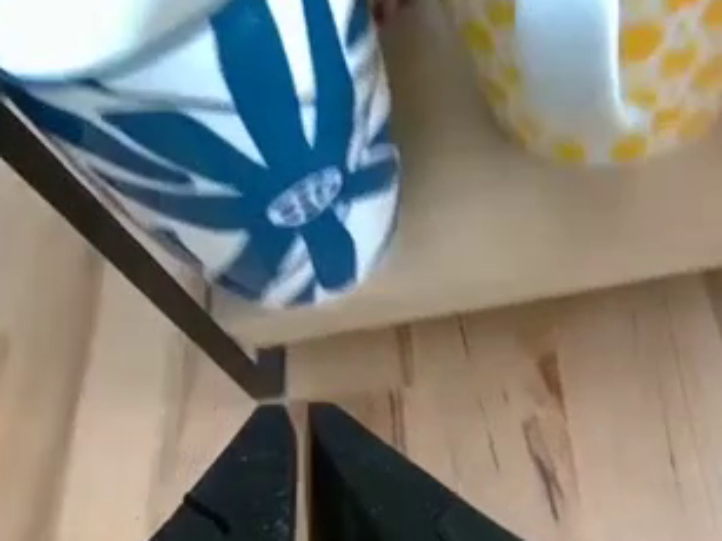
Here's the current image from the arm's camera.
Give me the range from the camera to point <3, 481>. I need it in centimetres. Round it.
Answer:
28
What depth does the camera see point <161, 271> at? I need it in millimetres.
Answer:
203
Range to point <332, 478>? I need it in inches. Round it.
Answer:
3
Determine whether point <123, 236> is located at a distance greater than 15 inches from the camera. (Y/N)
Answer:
N
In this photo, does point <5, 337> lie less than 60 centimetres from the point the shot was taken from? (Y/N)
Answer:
Y
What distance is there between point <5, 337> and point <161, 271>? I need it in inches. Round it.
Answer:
6
